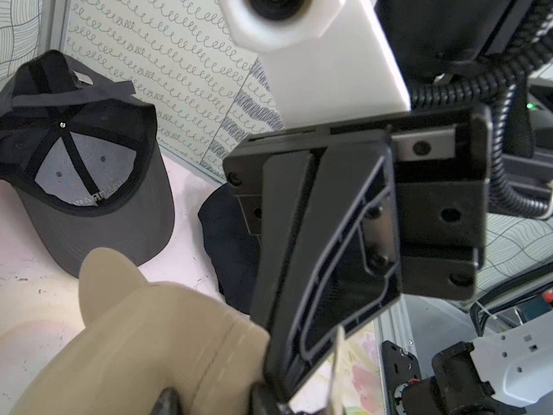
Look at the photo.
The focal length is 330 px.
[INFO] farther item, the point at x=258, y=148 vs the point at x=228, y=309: point at x=258, y=148
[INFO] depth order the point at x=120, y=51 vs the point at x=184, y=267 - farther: point at x=120, y=51
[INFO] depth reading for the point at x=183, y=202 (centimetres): 53.4
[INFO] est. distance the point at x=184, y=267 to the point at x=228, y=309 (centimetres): 38.3
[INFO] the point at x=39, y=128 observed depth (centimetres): 40.8
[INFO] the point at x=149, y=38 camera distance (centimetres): 55.6
